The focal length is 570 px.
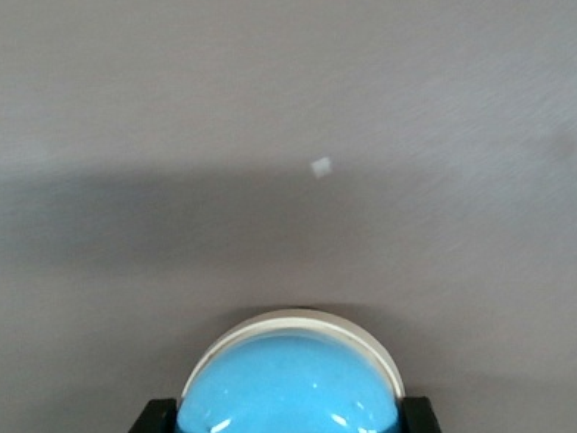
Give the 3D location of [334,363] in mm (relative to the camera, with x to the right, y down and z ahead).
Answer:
(11, 35, 135)

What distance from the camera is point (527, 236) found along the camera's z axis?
16.5 centimetres

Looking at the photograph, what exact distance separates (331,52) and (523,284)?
0.090 metres

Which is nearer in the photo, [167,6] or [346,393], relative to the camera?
[346,393]

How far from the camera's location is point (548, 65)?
16.1 centimetres

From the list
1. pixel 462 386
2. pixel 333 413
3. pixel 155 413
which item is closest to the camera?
pixel 333 413

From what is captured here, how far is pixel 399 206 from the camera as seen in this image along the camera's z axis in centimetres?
16.8

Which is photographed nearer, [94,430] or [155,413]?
[155,413]

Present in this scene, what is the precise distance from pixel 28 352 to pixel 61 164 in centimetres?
6.0

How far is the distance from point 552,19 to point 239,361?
0.130 m

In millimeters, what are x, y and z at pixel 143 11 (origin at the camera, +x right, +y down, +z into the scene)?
(-43, -62, 173)

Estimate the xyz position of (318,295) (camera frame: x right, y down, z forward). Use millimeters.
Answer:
(9, 24, 173)

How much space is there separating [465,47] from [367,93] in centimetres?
3.2

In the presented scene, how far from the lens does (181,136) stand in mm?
174

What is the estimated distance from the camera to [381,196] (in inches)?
6.64

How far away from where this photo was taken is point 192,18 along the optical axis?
172mm

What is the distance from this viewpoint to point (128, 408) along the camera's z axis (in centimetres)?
18.1

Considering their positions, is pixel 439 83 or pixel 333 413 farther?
pixel 439 83

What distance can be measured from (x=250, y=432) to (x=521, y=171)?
4.14 inches

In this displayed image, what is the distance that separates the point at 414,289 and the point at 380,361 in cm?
2.8

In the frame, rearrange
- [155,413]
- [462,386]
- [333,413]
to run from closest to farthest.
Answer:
1. [333,413]
2. [155,413]
3. [462,386]

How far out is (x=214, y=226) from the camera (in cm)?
17.5

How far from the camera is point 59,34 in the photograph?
0.176 m
